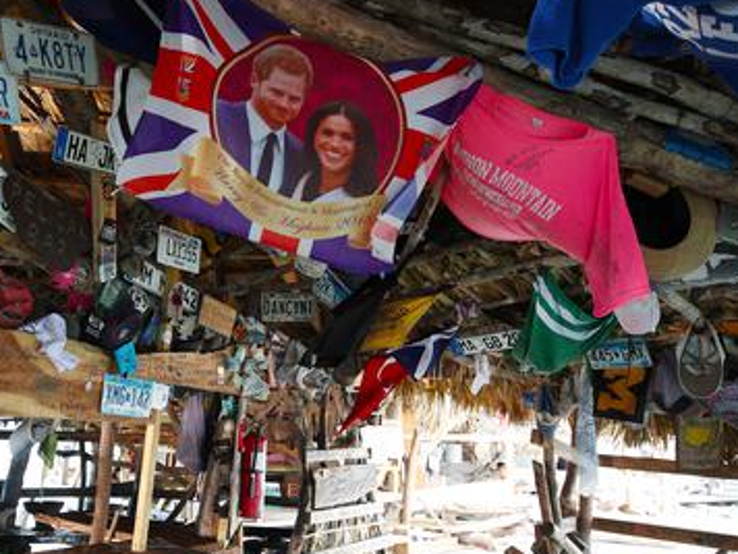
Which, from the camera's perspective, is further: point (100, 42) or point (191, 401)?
point (191, 401)

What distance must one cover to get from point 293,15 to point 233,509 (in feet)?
16.3

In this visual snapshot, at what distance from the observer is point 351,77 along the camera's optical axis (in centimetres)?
316

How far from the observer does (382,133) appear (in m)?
3.27

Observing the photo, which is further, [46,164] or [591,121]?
[46,164]

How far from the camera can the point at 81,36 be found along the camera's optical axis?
10.2 feet

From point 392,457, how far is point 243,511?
8.72m

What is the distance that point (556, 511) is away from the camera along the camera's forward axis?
31.7ft

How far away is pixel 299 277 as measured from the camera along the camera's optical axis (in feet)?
23.7

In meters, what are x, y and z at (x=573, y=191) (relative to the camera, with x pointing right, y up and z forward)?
(0.95, 0.40, 3.62)

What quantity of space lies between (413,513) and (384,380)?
39.8 feet

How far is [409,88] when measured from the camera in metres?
3.21

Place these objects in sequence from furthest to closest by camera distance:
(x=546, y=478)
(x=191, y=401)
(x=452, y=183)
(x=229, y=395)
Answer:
(x=546, y=478) > (x=191, y=401) > (x=229, y=395) > (x=452, y=183)

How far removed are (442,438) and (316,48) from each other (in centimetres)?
1590

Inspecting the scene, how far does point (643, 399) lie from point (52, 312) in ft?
23.6

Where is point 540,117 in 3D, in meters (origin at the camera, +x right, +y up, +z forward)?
(0.75, 0.72, 3.46)

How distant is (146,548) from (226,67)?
4.43m

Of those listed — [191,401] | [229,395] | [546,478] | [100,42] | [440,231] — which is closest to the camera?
[100,42]

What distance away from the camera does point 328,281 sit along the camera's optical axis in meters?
6.83

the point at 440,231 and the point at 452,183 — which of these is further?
the point at 440,231

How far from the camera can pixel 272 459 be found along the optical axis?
1276 cm

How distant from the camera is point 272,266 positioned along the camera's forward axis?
290 inches

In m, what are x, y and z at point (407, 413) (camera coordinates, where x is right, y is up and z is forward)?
(0.79, -3.06, 15.80)
